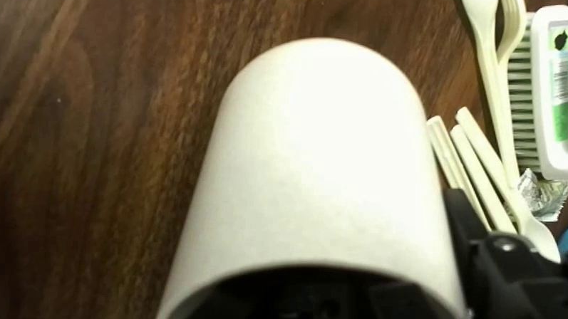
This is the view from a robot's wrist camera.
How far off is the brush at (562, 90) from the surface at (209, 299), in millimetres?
278 mm.

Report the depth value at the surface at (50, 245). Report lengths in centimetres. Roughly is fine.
19 cm.

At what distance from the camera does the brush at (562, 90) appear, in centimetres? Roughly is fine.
30 cm.

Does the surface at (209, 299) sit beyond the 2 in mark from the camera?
Yes.

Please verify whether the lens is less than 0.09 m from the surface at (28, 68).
No.

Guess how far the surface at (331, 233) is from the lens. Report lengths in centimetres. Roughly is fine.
12 cm.

